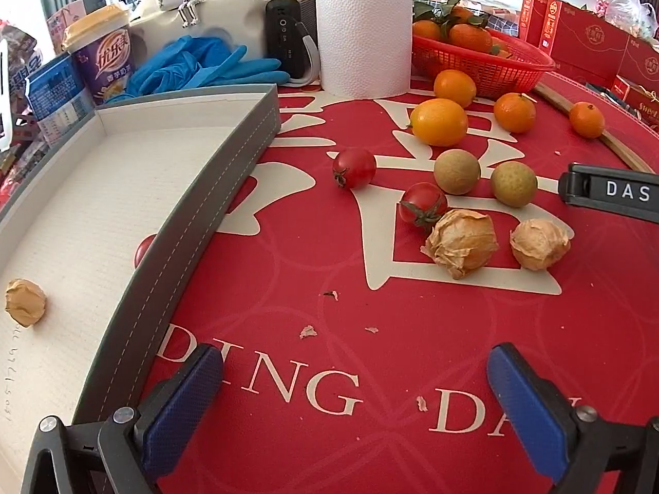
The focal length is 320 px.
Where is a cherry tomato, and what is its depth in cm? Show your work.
Location: (355, 165)
Endpoints: (333, 168), (375, 168)
Size in pixels = 375 - 333 = 42 px
True size ~ 2.2 cm
Depth = focal length * true size / size in pixels = 320 * 2.2 / 42 = 16.8 cm
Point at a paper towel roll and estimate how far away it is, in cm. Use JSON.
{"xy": [363, 23], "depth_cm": 18.9}
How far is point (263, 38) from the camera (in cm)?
23.9
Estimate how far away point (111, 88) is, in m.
0.218
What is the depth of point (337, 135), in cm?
20.5
